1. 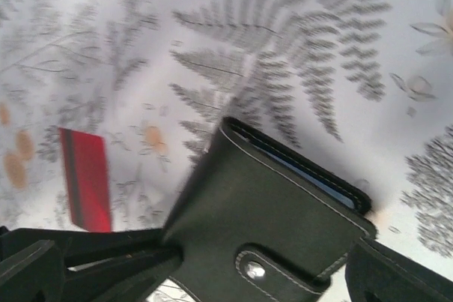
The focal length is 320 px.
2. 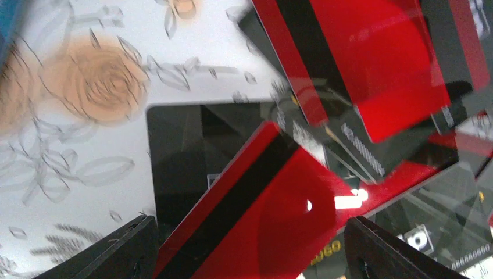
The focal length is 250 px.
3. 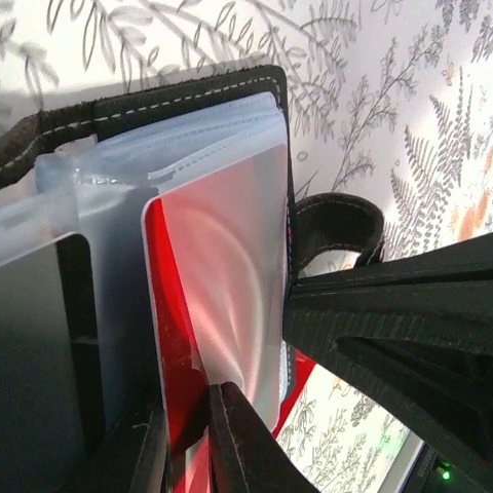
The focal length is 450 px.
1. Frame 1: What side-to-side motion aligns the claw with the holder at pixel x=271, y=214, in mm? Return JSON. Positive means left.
{"left_mm": -27}
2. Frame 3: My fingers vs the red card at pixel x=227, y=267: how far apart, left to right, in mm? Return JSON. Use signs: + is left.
{"left_mm": -8}
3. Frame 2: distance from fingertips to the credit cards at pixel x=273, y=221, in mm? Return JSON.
{"result_mm": 11}
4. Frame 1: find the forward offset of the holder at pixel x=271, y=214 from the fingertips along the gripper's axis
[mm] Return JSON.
{"result_mm": 42}
